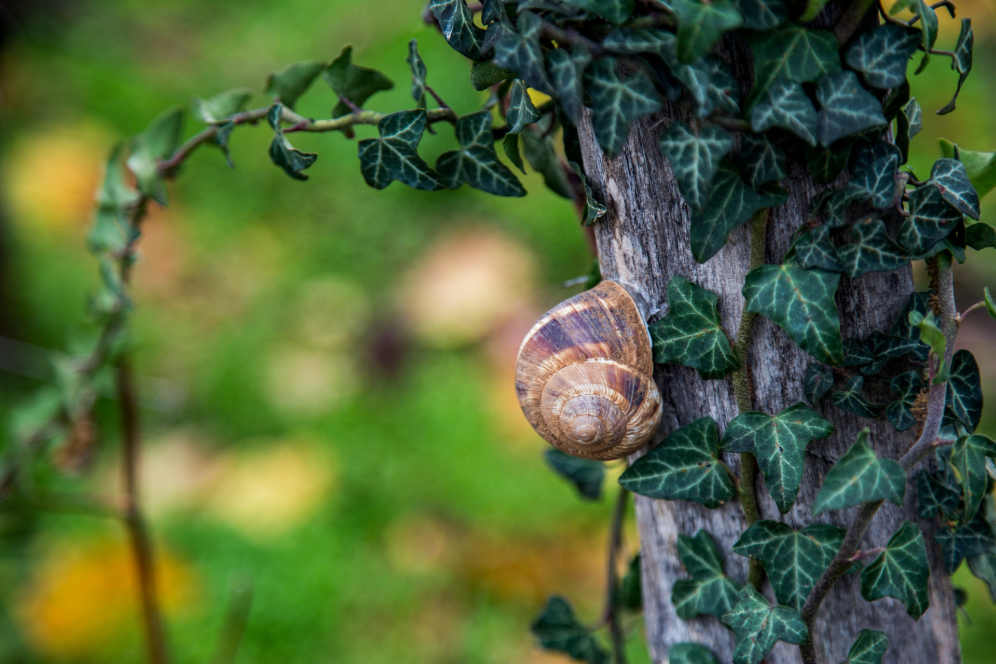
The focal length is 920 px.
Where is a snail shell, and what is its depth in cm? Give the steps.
Pixel: (591, 376)
Opposite edges: (586, 291), (595, 458)
Apparent size = sqrt((595 - 586)**2 + (458 - 291)**2) = 167 px
True size ~ 3.7 cm
Distance = focal length * true size / apparent size = 920 * 3.7 / 167 = 20.4 cm
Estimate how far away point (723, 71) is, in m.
0.168
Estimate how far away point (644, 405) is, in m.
0.196
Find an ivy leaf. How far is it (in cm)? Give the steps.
Pixel: (683, 468)
Opposite edges: (620, 480), (719, 461)
Apparent size = sqrt((719 - 620)**2 + (480 - 461)**2) = 101 px
True size ~ 2.1 cm
Distance = focal length * true size / apparent size = 920 * 2.1 / 101 = 19.1 cm
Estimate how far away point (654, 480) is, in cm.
19.4
